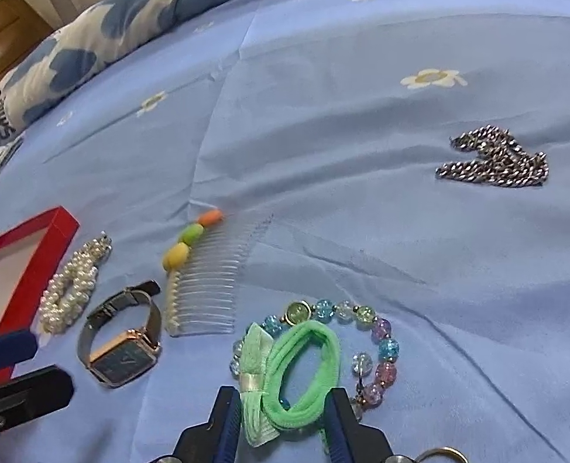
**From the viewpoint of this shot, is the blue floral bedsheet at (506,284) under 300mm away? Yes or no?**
yes

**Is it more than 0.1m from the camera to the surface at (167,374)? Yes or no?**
yes

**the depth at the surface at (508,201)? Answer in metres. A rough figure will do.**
0.16m

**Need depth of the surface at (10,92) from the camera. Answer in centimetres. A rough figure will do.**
76cm

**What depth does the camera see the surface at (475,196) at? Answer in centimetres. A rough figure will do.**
17cm

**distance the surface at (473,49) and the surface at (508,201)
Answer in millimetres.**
196mm

